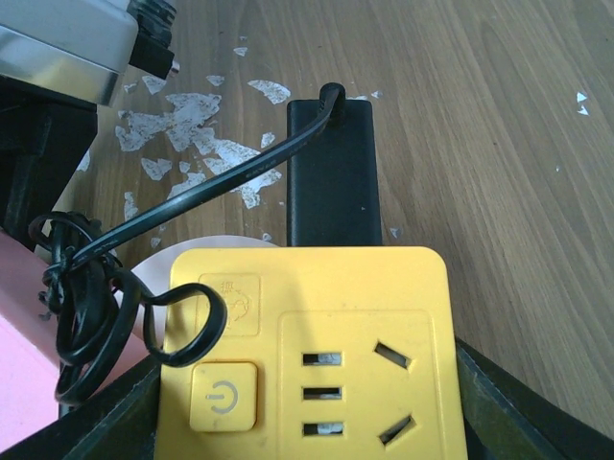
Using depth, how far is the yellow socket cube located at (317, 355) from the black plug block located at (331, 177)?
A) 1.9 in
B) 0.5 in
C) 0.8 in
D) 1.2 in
A)
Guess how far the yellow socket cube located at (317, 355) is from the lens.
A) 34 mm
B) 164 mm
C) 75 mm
C)
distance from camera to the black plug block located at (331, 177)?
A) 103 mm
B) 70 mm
A)
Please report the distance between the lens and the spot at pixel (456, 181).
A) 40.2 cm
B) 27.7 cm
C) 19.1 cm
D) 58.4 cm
C)
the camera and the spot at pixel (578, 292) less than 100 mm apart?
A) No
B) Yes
A)
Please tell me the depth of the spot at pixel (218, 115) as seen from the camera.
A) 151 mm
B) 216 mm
B)
